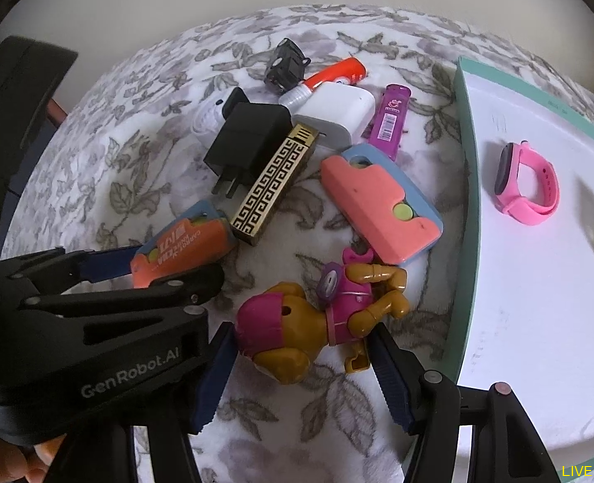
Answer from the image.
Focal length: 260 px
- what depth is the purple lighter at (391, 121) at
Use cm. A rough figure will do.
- 15 cm
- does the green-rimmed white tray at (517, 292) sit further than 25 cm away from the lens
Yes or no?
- no
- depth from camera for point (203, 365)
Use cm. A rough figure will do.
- 8 cm
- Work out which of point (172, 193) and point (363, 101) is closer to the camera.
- point (363, 101)
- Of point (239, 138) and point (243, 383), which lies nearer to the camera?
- point (243, 383)
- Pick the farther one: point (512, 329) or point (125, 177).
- point (125, 177)
